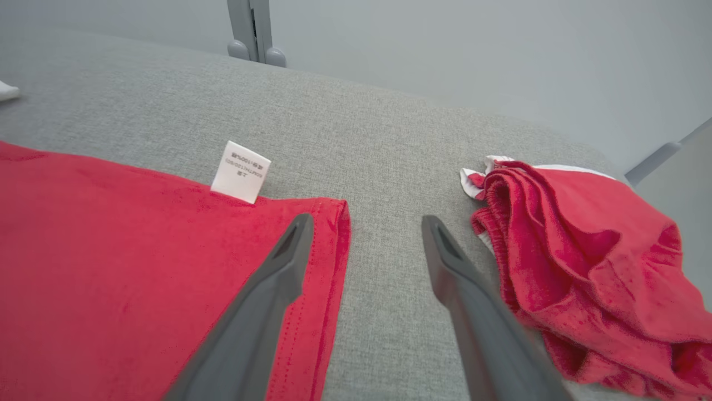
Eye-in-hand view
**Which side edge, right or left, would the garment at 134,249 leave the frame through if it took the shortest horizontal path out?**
Left

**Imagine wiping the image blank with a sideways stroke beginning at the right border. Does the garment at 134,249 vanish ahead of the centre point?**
No

